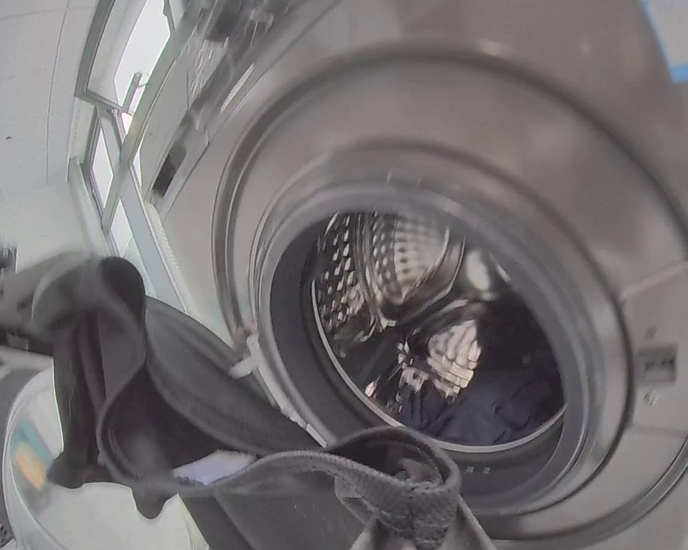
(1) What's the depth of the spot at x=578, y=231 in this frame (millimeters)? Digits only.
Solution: 126
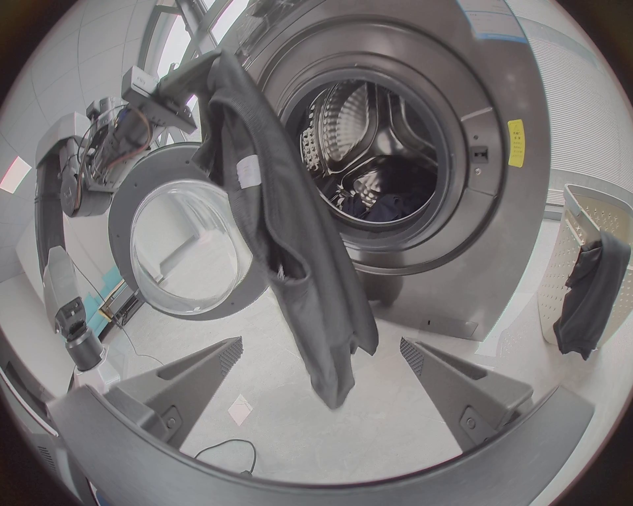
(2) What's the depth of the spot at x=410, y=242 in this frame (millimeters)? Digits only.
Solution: 285
